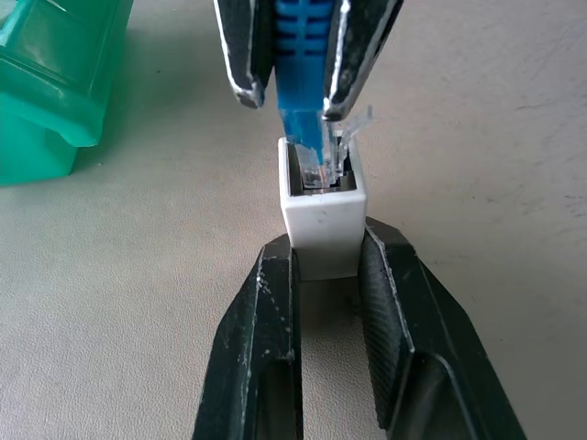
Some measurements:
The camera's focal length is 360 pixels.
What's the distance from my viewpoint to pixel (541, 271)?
About 0.094 m
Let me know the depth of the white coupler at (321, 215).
About 0.077 m
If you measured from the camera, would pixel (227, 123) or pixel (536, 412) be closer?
Pixel (536, 412)
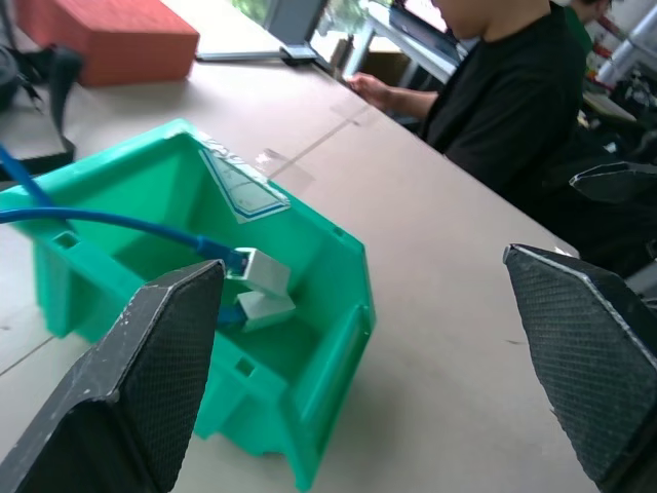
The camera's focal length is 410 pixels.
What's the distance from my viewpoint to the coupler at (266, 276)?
About 0.247 m
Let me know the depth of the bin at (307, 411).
About 0.188 m
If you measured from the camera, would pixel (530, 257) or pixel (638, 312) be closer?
Pixel (638, 312)
